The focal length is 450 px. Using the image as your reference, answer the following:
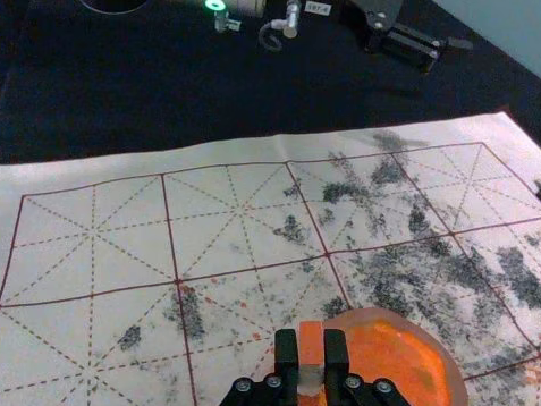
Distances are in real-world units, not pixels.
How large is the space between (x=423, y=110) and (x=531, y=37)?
21.7 cm

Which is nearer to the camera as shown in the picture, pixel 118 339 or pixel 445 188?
pixel 118 339

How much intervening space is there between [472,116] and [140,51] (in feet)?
1.177

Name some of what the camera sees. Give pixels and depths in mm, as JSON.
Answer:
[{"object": "small orange-ended block", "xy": [311, 346], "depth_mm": 156}]

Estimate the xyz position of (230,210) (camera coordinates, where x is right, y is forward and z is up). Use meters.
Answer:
(-0.028, 0.323, -0.005)

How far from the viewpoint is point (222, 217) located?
0.318 metres

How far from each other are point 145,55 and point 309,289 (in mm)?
335

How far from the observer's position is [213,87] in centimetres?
44.5

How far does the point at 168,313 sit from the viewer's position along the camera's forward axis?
261mm

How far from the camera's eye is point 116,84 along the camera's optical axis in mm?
436

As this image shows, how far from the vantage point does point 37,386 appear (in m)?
0.226

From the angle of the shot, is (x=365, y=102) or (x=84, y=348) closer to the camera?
(x=84, y=348)

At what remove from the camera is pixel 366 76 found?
489 mm

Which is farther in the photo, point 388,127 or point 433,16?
point 433,16

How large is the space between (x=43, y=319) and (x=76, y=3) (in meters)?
0.464

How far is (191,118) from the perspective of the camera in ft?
1.325

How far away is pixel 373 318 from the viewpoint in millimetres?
250

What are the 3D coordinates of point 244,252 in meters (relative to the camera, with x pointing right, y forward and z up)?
(-0.017, 0.298, -0.033)
